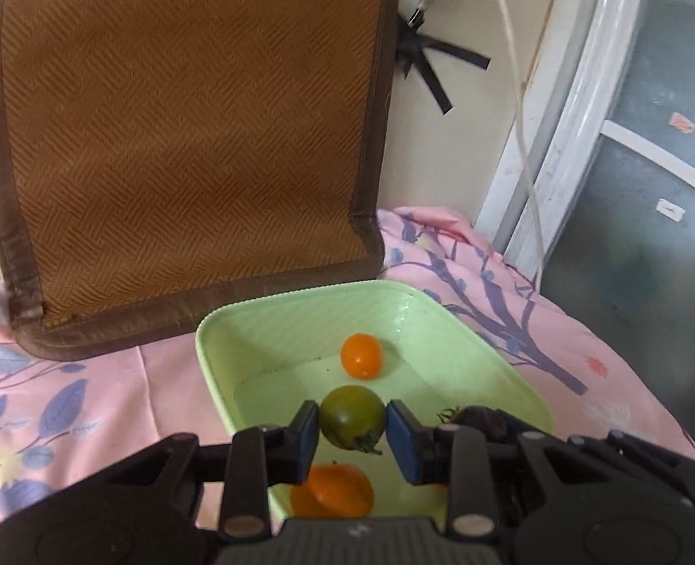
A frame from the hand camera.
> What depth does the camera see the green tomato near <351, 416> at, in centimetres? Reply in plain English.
Looks like 13.5 centimetres.
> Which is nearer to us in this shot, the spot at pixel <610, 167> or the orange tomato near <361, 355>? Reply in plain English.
The orange tomato near <361, 355> is the nearer one.
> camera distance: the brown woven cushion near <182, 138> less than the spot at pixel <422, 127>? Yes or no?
Yes.
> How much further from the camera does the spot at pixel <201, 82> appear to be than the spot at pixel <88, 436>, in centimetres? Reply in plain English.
The spot at pixel <201, 82> sits 8.5 centimetres further back.
